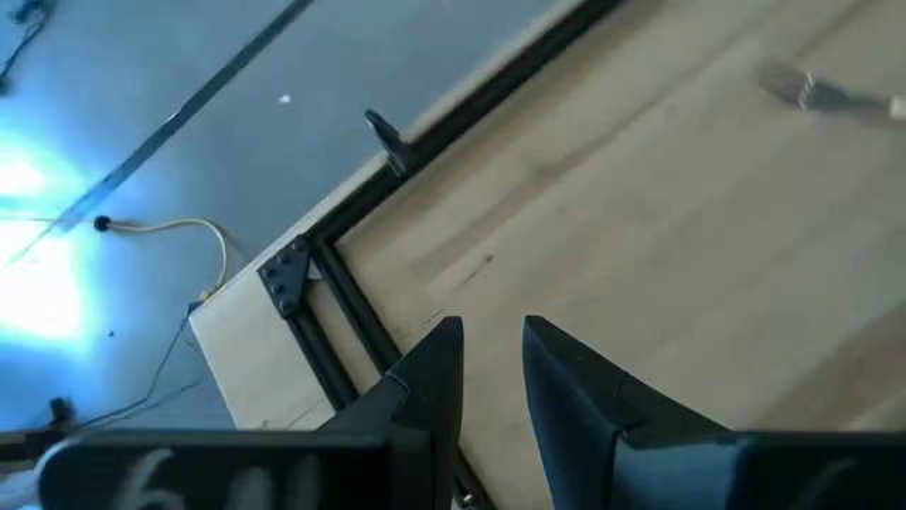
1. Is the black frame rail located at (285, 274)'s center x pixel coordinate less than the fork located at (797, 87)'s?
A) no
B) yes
B)
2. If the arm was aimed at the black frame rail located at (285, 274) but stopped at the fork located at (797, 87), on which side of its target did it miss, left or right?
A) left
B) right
B)
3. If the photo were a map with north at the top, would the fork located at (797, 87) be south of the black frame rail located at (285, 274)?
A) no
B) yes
A)
